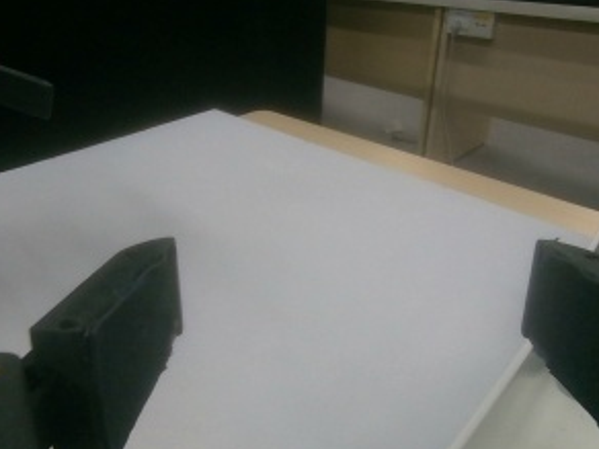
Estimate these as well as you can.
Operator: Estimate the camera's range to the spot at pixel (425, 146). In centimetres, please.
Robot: Approximately 188.0 centimetres.
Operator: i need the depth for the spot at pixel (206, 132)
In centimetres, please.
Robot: 61.7 centimetres, roughly.
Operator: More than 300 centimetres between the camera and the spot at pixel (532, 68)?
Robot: No.
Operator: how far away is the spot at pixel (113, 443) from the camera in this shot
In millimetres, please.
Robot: That's 69 millimetres.
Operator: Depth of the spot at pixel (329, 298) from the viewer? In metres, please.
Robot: Close to 0.325 metres.
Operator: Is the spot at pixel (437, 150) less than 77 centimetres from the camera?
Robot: No.
